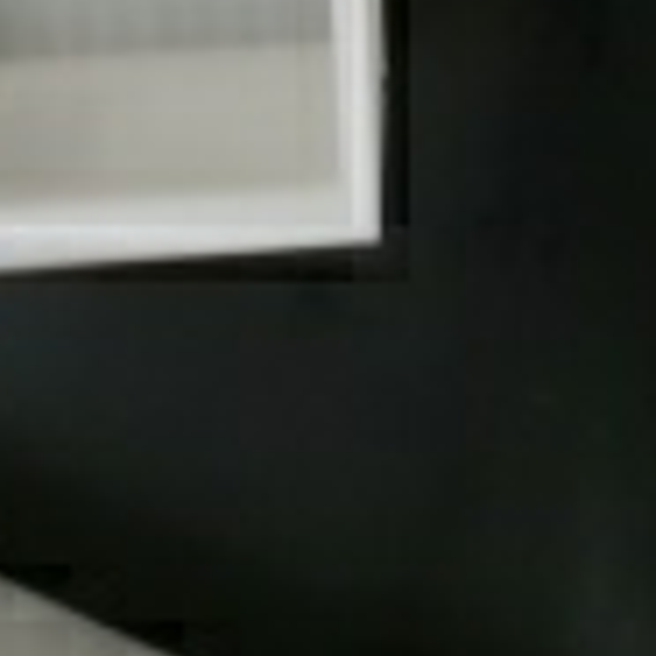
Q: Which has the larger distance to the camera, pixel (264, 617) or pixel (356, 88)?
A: Pixel (264, 617)
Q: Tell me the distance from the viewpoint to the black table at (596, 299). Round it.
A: Roughly 20 centimeters
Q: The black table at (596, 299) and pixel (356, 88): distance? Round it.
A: Roughly 7 centimeters
